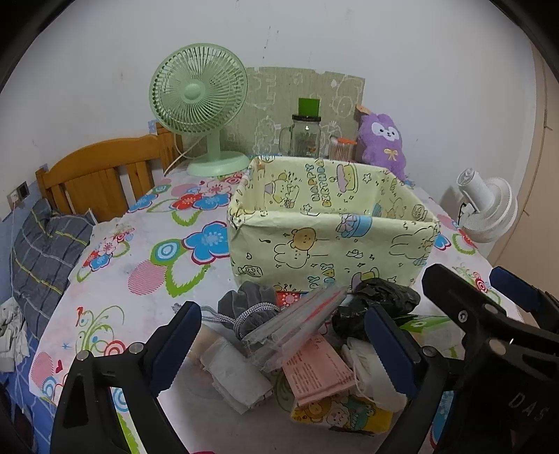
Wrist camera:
farthest of the spot at pixel <109, 319> and the spot at pixel <387, 345>: the spot at pixel <109, 319>
depth reading for the spot at pixel <192, 399>: 13 cm
the spot at pixel <353, 241> distance to camera: 17 cm
direct distance the spot at pixel <353, 241>–the spot at pixel <314, 270>: 4 cm
the spot at pixel <228, 299> distance from viewpoint: 18 cm
point-to-point distance the spot at pixel <192, 399>–the spot at pixel <228, 299>: 10 cm
depth reading for the spot at pixel <336, 336>: 18 cm
